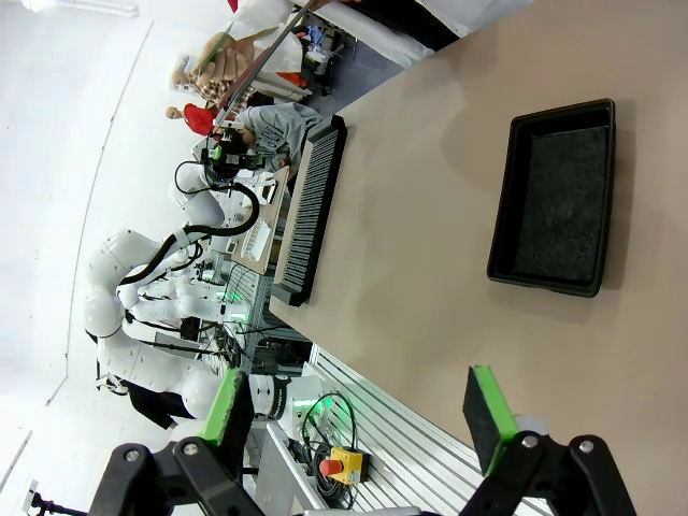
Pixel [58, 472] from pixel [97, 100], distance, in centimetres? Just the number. 465.3
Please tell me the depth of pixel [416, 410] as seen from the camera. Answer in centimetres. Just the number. 49.5
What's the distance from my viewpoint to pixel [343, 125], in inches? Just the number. 36.2
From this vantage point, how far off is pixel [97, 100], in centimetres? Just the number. 423.6
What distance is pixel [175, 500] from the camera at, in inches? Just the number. 4.7
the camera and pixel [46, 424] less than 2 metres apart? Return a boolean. false
